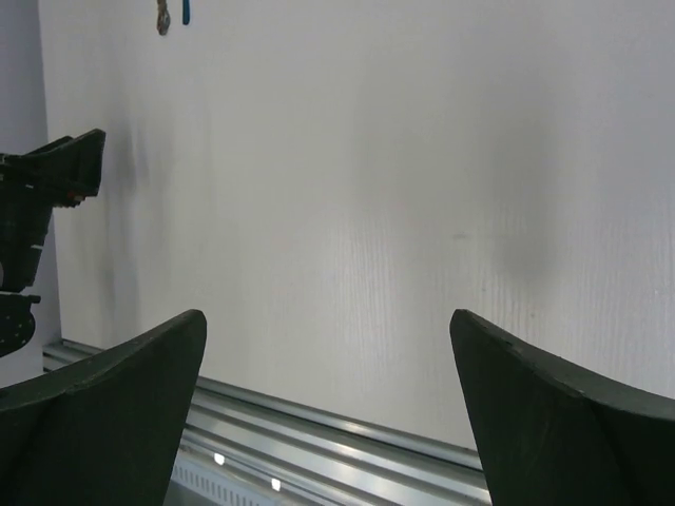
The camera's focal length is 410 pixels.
Order the spot at pixel <75, 409> and the spot at pixel <378, 40> by distance to the camera: which is closest? Answer: The spot at pixel <75, 409>
Order the spot at pixel <440, 259> and the spot at pixel <621, 296> by distance to the camera: which is closest? Answer: The spot at pixel <621, 296>
Order the spot at pixel <600, 478> and the spot at pixel <369, 200> by distance to the camera: which is closest? Answer: The spot at pixel <600, 478>
